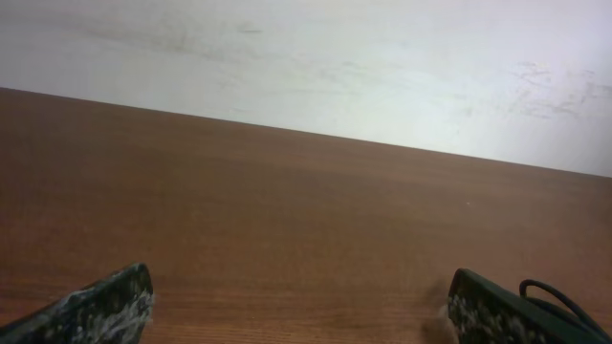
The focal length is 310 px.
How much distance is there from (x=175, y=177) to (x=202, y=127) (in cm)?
16.8

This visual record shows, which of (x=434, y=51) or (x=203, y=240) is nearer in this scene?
(x=203, y=240)

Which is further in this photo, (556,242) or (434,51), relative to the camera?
(434,51)

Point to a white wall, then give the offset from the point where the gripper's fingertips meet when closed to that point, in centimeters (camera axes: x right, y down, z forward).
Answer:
[316,66], offset (1.8, -22.9, 47.3)

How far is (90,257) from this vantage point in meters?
0.287

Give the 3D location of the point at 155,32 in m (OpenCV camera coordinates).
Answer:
(-0.257, -0.238, 0.525)

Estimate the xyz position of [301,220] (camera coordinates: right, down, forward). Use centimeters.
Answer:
(-0.6, 6.0, 39.3)

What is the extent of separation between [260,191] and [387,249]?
18.4cm

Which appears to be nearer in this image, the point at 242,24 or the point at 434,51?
the point at 242,24

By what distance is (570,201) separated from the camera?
58.5cm

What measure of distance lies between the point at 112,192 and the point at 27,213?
0.079m

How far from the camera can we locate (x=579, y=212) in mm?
549

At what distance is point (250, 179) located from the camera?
0.452 m

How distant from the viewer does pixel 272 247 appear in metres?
0.344

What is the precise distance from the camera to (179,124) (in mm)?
557

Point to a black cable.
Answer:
(559, 294)

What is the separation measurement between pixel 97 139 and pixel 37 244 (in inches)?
8.65

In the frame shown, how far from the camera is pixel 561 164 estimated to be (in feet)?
2.323

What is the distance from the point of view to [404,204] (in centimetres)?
46.8
